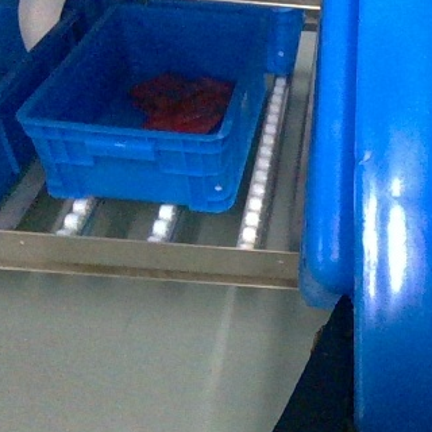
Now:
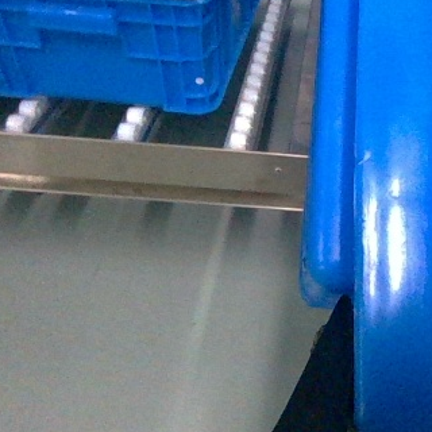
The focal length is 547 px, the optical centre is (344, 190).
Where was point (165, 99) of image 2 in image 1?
[190, 201]
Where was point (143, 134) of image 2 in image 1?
[173, 228]
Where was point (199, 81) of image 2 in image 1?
[217, 188]
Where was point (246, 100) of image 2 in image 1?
[254, 195]
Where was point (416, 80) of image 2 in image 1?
moved
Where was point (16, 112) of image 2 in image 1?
[71, 211]
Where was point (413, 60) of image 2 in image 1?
moved
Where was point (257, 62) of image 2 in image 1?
[262, 156]
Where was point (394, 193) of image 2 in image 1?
moved
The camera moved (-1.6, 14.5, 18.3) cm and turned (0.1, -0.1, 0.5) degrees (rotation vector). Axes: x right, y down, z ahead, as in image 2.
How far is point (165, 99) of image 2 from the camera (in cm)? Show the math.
Same point in image 1: (190, 201)
Lens distortion: small
Without the rotation = (190, 201) rotated by (-0.1, 0.1, -0.5) degrees = (191, 203)
Disparity in y = 203 - 99 = 104 px
Pixels from centre = 203 - 190 = 13 px
Depth = (focal length * move down - pixels from centre * move ahead) / disparity = (547 * 14.5 - 13 * 18.3) / 104 = (7931.5 - 237.9) / 104 = 7693.6 / 104 = 74.0 cm
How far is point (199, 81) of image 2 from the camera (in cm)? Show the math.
Same point in image 1: (217, 188)
Lens distortion: small
Without the rotation = (217, 188) rotated by (-0.1, 0.1, -0.5) degrees = (218, 190)
Disparity in y = 190 - 81 = 109 px
Pixels from centre = 190 - 190 = 0 px
Depth = (focal length * move down - pixels from centre * move ahead) / disparity = (547 * 14.5 - 0 * 18.3) / 109 = (7931.5 - 0) / 109 = 7931.5 / 109 = 72.8 cm
